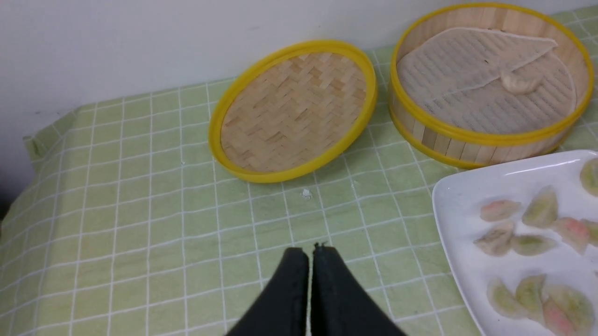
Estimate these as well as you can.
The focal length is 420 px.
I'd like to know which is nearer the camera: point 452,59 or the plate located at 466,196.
the plate located at 466,196
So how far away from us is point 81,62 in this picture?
66.0 centimeters
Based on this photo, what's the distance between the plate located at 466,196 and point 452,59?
22.6 centimeters
